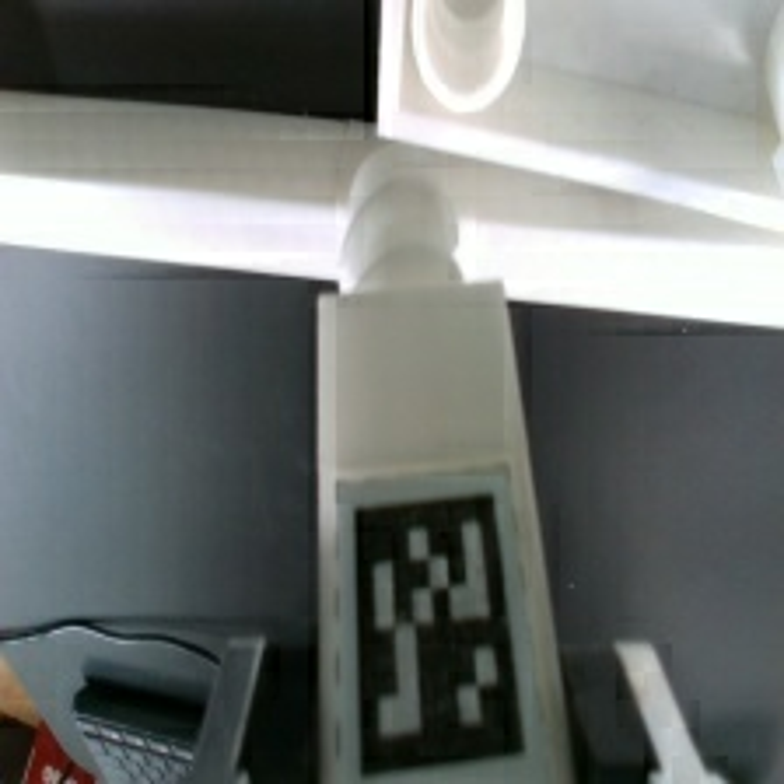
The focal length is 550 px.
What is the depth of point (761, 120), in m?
0.195
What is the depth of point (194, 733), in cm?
48.4
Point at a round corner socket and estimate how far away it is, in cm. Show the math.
Location: (467, 54)
Edges: (414, 56), (519, 56)
Apparent size = 519 - 414 = 105 px
True size: about 3.1 cm
Distance = focal length * true size / apparent size = 550 * 3.1 / 105 = 16.2 cm
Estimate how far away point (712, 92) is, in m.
0.193
